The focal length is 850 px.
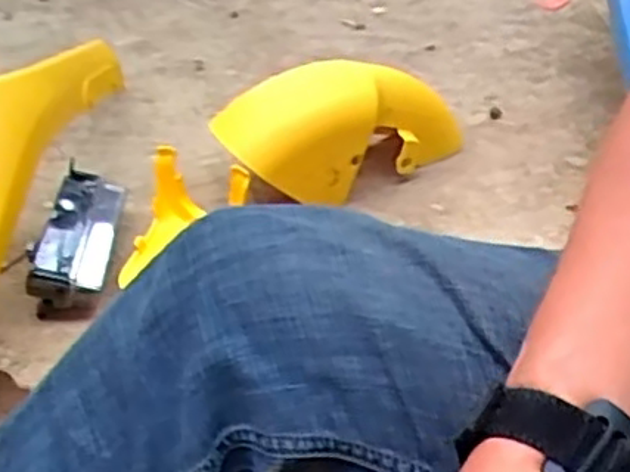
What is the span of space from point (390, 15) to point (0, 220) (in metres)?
0.818

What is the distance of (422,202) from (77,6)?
91.3 cm

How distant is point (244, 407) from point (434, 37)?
1.094 m

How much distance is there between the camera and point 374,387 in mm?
365

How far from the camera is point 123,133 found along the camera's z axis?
1.164 m

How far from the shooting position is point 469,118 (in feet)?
3.898

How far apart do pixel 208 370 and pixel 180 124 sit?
2.748ft

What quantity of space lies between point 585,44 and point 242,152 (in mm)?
669

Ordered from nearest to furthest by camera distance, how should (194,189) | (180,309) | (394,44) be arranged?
1. (180,309)
2. (194,189)
3. (394,44)

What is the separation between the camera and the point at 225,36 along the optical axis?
145.3 cm

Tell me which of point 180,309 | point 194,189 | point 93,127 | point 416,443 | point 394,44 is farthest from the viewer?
point 394,44

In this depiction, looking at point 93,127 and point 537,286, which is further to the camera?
point 93,127

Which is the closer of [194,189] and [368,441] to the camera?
[368,441]

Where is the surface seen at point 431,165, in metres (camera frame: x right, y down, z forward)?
(0.146, -0.088, 1.065)

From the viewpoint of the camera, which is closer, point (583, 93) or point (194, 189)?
point (194, 189)

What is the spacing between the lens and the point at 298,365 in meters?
0.376

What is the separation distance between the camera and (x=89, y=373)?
43.9 centimetres

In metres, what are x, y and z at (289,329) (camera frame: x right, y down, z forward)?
(-0.011, 0.042, 0.376)

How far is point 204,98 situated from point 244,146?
338 millimetres

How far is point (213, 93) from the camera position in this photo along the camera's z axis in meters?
1.295

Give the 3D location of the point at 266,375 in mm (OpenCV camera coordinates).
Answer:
(-22, 63, 381)

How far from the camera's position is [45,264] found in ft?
2.854

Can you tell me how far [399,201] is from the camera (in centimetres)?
102.3
